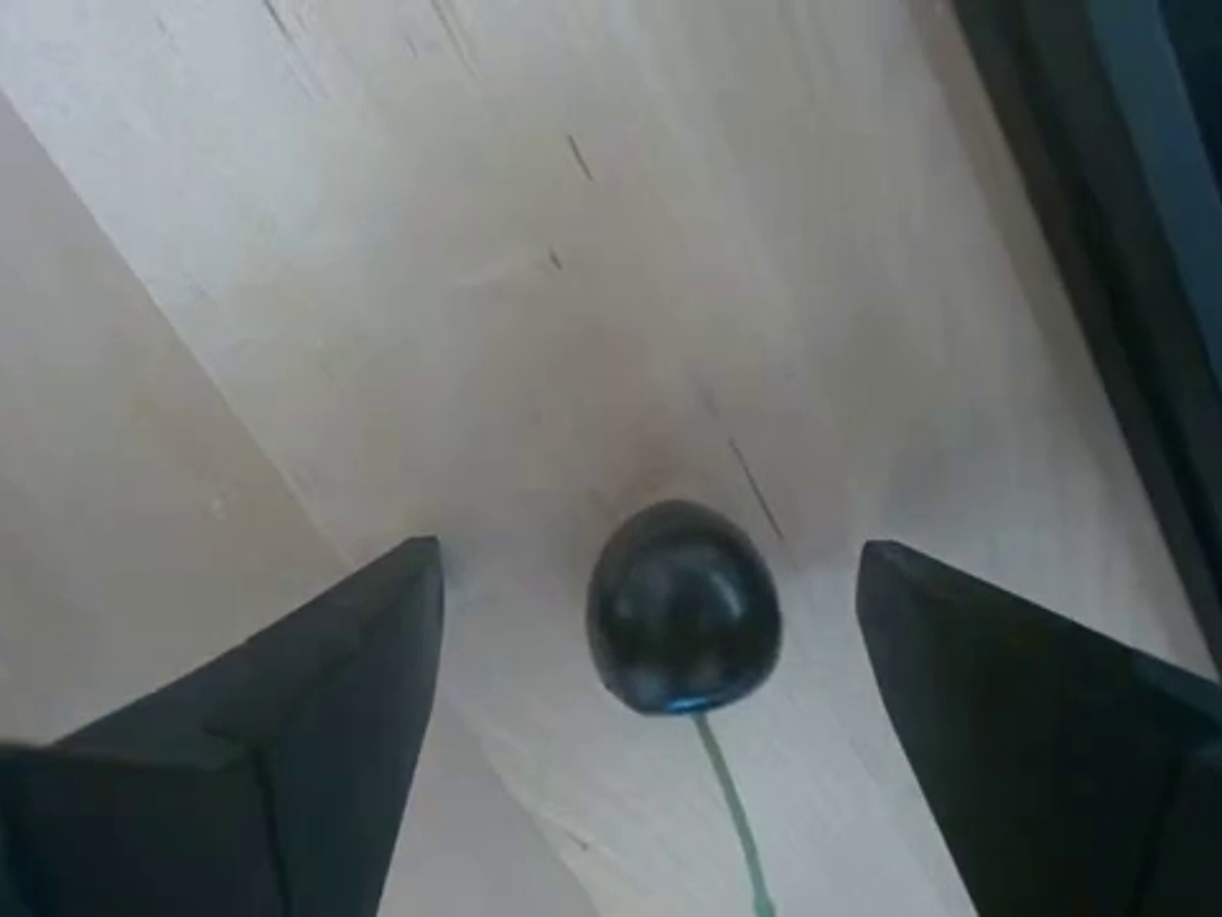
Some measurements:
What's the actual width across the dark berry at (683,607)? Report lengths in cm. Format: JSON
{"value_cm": 2.4}
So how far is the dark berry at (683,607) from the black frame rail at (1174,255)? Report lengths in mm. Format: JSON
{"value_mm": 66}
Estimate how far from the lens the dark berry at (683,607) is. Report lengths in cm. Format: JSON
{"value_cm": 9.9}
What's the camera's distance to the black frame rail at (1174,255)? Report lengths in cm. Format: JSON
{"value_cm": 8.8}
